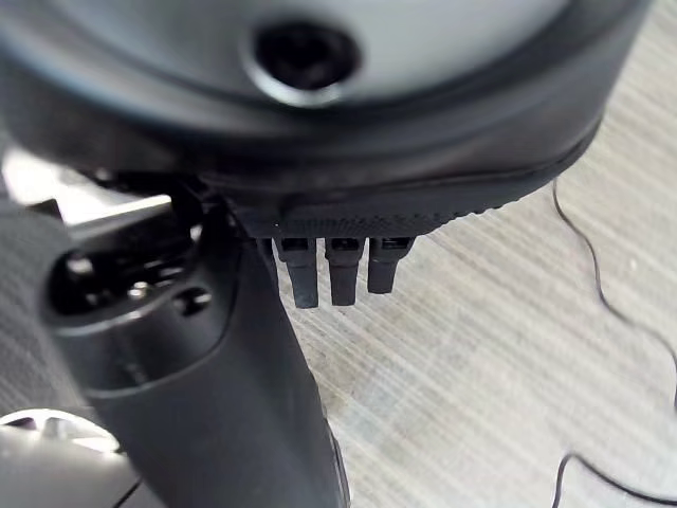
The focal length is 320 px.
**What is the depth separation between the surface at x=526, y=127 and the surface at x=369, y=366, the farther of the two?**
About 55.5 centimeters

**What is the Euclidean distance between the surface at x=553, y=418 and the surface at x=257, y=218?**
About 70.4 centimeters

**Need depth of the surface at x=257, y=218 from the camera.**
About 7.0 centimeters

**What's the 3D distance the surface at x=369, y=366 to the surface at x=526, y=127?**
About 59.7 centimeters

**I'm wondering how far the surface at x=331, y=174 is from the surface at x=581, y=376.**
About 72.1 centimeters

**Check whether the distance from the camera to the surface at x=577, y=277 is below 100 centimeters. True or false?**
True

